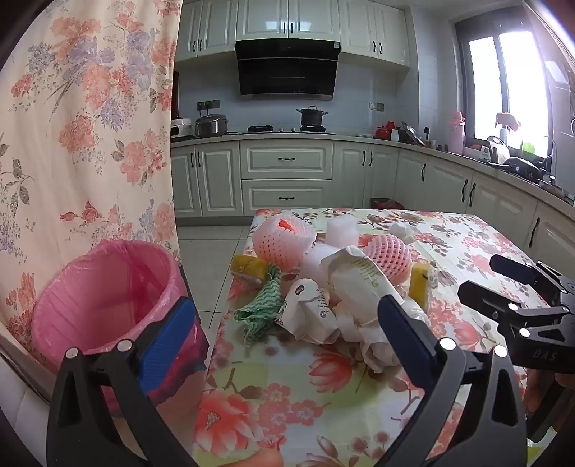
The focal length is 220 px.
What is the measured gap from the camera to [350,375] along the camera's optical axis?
0.195 metres

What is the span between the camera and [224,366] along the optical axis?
0.205 metres

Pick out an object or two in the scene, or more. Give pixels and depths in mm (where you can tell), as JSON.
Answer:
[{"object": "flowered curtain", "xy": [83, 126]}, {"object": "pink bag", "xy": [104, 298], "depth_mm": 285}, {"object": "pot", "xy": [312, 117], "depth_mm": 1713}, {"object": "green striped rag", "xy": [261, 305], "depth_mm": 251}]

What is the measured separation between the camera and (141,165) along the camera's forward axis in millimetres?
466

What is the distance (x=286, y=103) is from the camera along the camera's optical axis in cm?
189.3

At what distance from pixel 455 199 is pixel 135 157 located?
145.1 centimetres

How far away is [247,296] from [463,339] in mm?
318

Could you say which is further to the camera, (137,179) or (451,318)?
(137,179)

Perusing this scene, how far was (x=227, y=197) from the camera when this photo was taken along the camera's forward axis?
5.916ft

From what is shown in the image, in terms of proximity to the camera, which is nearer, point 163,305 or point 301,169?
point 163,305

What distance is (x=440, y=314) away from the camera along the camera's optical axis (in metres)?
0.251

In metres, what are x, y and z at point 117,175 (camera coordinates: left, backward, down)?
(0.377, -0.378, -0.138)

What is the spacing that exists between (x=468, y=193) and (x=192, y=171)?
6.447 ft

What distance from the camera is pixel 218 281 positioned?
127.0 cm

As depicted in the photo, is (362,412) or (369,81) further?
(369,81)

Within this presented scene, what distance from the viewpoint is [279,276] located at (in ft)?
0.938

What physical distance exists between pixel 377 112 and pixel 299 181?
1231 mm

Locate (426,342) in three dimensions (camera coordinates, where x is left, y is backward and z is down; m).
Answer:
(-0.055, -0.067, 0.042)
